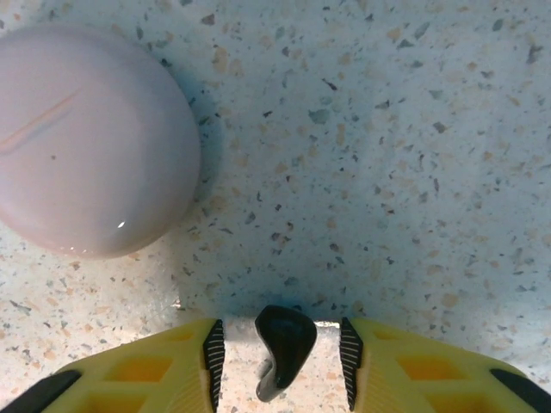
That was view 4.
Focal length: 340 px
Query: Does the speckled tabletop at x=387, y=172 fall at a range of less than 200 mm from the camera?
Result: Yes.
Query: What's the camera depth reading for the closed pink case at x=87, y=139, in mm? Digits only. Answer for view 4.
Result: 64
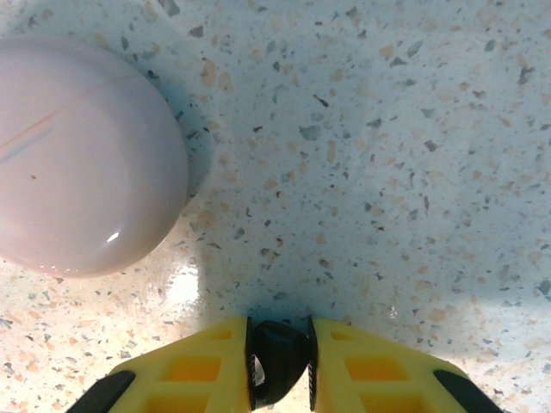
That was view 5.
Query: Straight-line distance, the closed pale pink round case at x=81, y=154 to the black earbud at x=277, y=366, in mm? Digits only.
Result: 65
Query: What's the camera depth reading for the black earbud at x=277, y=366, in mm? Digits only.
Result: 84
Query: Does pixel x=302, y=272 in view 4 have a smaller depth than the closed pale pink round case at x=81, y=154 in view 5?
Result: No.
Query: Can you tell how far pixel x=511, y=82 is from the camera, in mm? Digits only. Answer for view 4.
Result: 73
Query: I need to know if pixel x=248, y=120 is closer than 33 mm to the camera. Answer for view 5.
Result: No.
